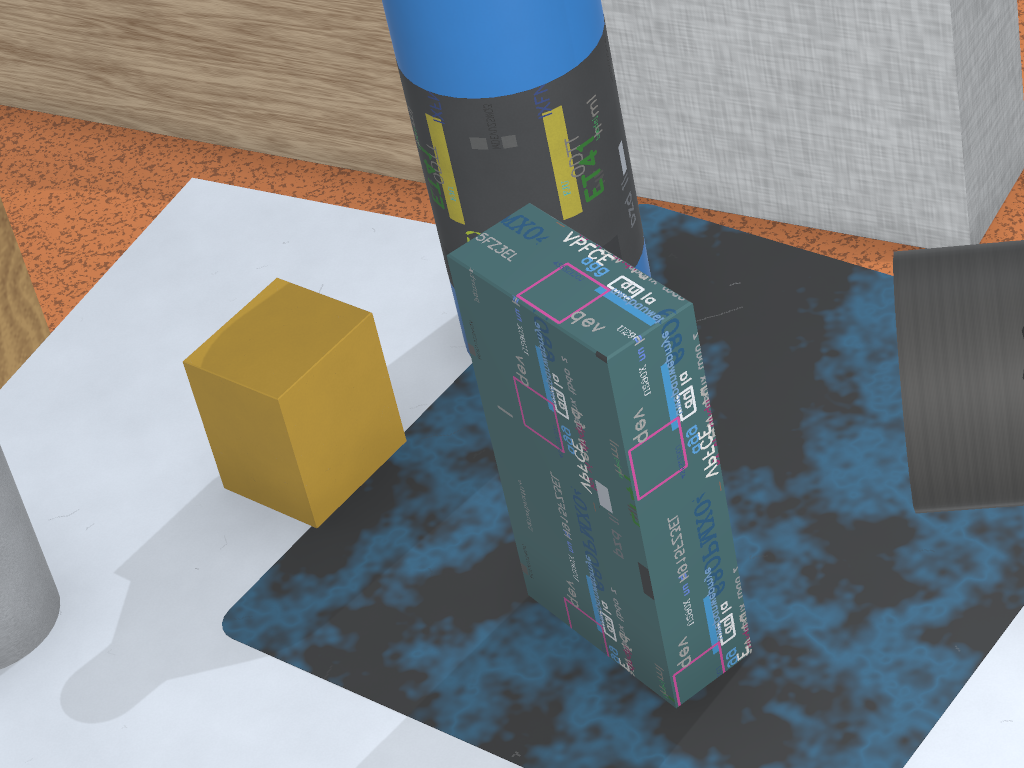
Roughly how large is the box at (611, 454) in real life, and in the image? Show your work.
True span ≈ 19.4 cm
Edge pixels: (554, 218), (671, 704)
Span in the image = √((671 − 554)² + (704 − 218)²) = 500 px
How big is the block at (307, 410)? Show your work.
True span ≈ 9.0 cm
Edge pixels: (228, 322), (367, 477)
Span in the image = √((367 − 228)² + (477 − 322)²) = 208 px
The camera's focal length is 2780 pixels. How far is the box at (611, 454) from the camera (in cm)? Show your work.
Distance = focal length × true span ÷ span in the image = 2780 × 19.4 ÷ 500 = 107.9 cm
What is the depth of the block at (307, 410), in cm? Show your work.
Distance = focal length × true span ÷ span in the image = 2780 × 9.0 ÷ 208 = 120.3 cm
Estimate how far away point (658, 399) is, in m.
0.98
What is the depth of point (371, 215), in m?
1.34
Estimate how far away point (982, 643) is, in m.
1.06
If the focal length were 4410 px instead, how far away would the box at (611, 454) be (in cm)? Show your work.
Distance = focal length × true span ÷ span in the image = 4410 × 19.4 ÷ 500 = 171.1 cm
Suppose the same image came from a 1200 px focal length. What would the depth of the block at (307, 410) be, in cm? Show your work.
Distance = focal length × true span ÷ span in the image = 1200 × 9.0 ÷ 208 = 51.9 cm
